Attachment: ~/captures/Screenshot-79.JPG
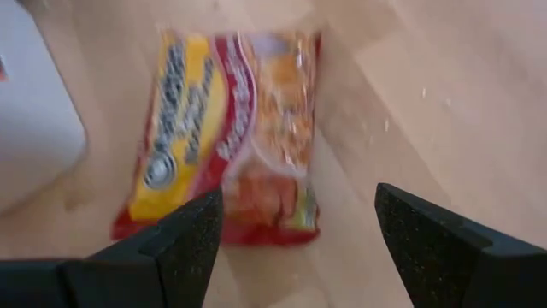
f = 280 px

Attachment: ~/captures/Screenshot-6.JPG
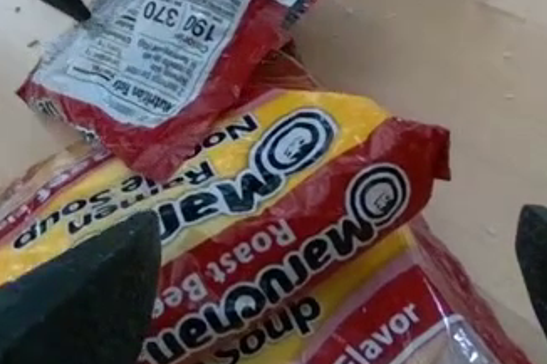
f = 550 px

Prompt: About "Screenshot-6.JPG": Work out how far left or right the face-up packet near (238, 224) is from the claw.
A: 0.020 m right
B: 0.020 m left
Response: B

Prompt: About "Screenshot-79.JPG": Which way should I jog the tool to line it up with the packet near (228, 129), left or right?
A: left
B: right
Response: A

